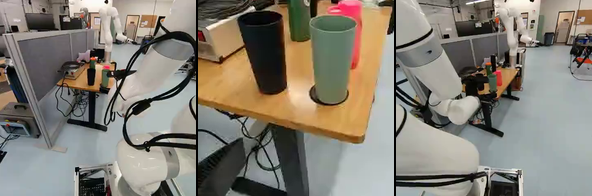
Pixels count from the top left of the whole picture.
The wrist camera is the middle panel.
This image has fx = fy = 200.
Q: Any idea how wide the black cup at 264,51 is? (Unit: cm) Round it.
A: I'd estimate 7 centimeters.
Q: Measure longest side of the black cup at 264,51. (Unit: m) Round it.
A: 0.18 meters, roughly.
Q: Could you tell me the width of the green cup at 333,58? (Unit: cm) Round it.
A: The green cup at 333,58: about 7 centimeters.
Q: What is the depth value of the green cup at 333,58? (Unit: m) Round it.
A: About 0.37 meters.
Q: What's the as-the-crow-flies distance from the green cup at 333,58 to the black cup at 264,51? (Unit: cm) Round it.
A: Around 14 centimeters, point to point.
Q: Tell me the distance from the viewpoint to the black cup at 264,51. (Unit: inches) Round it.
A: The camera is 16 inches from the black cup at 264,51.
